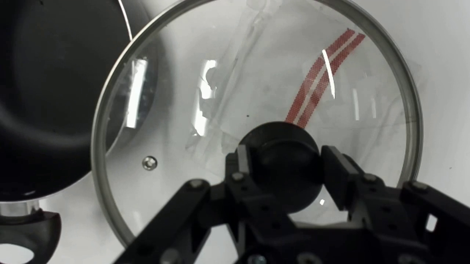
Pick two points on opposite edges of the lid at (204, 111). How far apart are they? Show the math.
Actual span ≈ 23.1 cm
Endpoints: (92, 136), (407, 67)
Span in the image = √((407 − 92)² + (136 − 67)²) = 322 px
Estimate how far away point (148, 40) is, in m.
0.19
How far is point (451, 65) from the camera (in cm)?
30.1
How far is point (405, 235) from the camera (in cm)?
8.4
